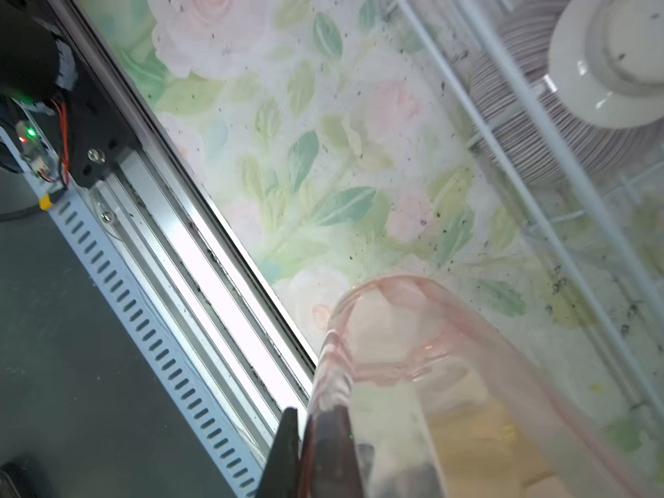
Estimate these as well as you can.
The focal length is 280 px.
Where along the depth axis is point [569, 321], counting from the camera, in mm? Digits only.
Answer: 227
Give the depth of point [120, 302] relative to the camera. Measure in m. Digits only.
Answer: 0.251
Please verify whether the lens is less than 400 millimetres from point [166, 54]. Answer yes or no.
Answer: yes
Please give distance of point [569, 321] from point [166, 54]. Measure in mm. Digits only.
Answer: 383
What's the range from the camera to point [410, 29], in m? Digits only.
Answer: 0.222
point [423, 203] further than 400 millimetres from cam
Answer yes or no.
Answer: no
